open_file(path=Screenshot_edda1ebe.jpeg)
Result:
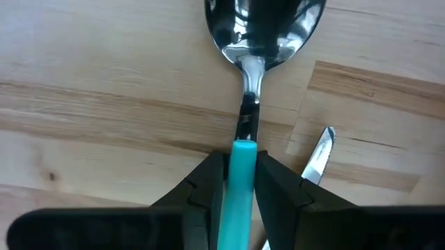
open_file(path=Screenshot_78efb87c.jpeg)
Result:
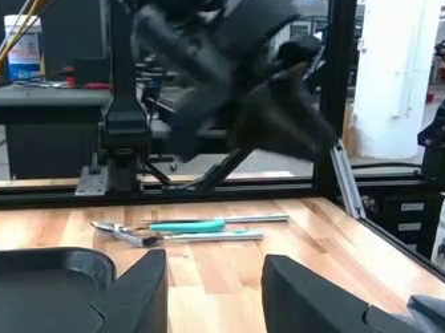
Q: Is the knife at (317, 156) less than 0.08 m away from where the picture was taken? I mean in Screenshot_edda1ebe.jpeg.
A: nope
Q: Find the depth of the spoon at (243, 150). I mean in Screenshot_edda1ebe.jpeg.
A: 0.094 m
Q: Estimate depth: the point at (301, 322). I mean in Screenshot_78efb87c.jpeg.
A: 0.081 m
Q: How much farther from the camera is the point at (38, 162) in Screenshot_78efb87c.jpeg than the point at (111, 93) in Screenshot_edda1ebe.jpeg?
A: 1.847 m
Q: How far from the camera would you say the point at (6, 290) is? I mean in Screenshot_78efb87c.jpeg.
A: 0.437 m
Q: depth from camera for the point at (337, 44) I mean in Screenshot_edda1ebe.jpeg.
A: 0.086 m
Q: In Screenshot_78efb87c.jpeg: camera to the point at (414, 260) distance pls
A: 0.558 m
